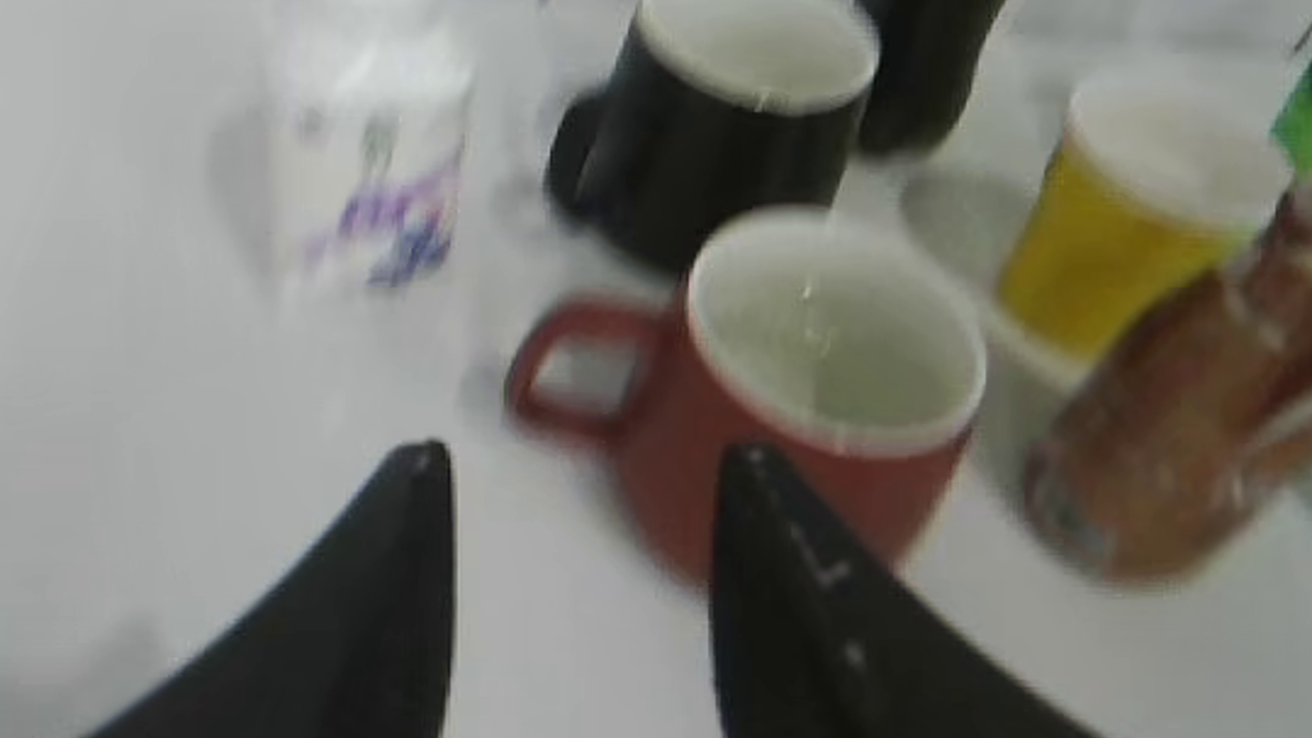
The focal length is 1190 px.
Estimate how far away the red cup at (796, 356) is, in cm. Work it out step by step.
Physical span ≈ 10.5 cm
Edges: (641, 523), (902, 244)
Span in the image = sqrt((902 - 641)^2 + (523 - 244)^2) = 382 px
Distance = focal length * physical span / span in the image = 1190 * 10.5 / 382 = 32.7 cm
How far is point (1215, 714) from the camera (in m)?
0.334
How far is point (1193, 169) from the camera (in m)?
0.402
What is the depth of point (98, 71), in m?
0.448
